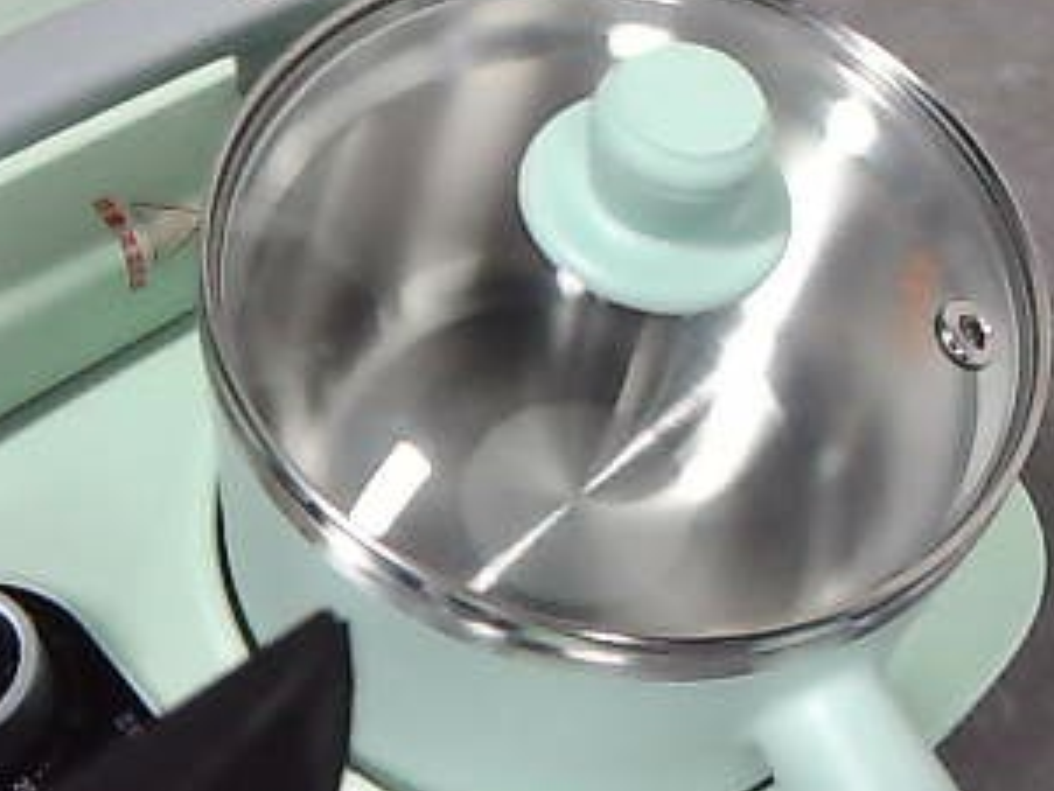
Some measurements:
Q: Would a computed width ratio of the mint-green knob over the lid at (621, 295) above one be a mistake?
A: yes
Q: The left gripper takes the mint-green knob and the right gripper takes the lid, both held across their width. Which gripper is opened further, left arm or right arm?
A: right arm
